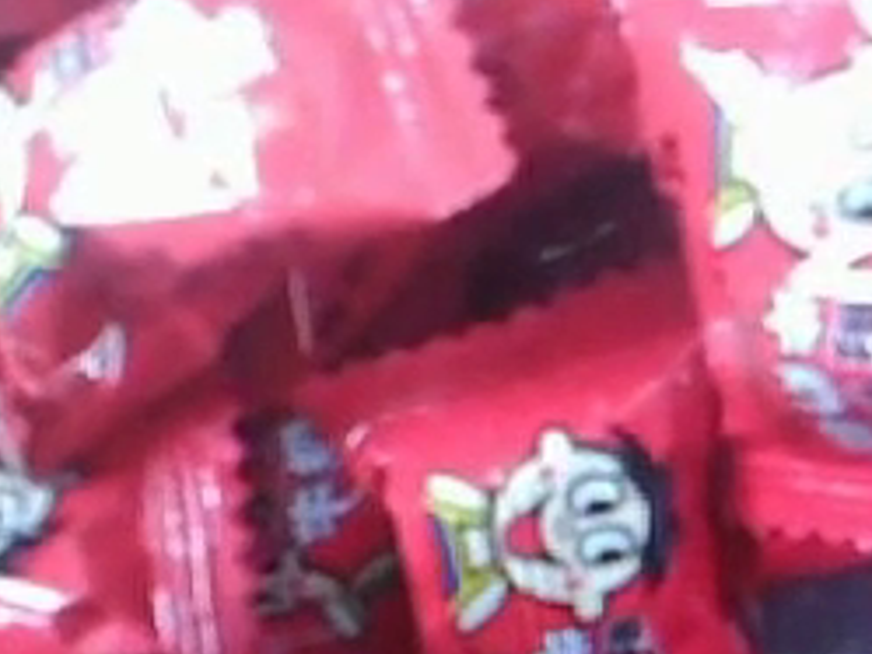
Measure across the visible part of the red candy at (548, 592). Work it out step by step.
Physical span: about 2.1 cm
Opposite edges: (419, 623), (715, 553)
Apparent span = sqrt((715 - 419)^2 + (623 - 553)^2) = 304 px
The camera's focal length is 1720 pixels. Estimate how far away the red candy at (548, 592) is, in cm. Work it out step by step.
Distance = focal length * physical span / apparent span = 1720 * 2.1 / 304 = 11.9 cm
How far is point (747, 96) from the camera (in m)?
0.095
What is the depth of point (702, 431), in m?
0.112
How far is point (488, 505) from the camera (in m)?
0.113
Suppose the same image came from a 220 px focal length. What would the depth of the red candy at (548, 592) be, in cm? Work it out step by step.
Distance = focal length * physical span / apparent span = 220 * 2.1 / 304 = 1.5 cm
